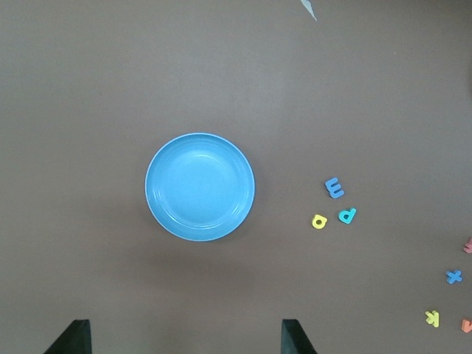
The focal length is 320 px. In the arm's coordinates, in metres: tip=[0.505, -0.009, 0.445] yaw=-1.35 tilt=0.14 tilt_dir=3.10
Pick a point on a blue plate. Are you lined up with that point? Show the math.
Blue plate: pixel (200, 187)
Going straight down, the gripper lands at: (210, 183)
Gap right in the picture: about -0.019 m
Gap up in the picture: about -0.007 m
Picture right, in the arm's axes = (cos(yaw), sin(yaw)) = (cos(-1.35), sin(-1.35)) = (0.219, -0.976)
Picture up, in the arm's axes = (-sin(yaw), cos(yaw)) = (0.976, 0.219)
Move = gap right * picture right + gap up * picture up = -0.019 * (0.219, -0.976) + (-0.007) * (0.976, 0.219) = (-0.011, 0.017) m
Goal = tip + move = (0.505, -0.009) + (-0.011, 0.017) = (0.494, 0.008) m
Distance to move = sqrt((-0.011)^2 + 0.017^2) = 0.02025 m
Lined up (within 0.02 m)? 0.02025 >= 0.02, so no
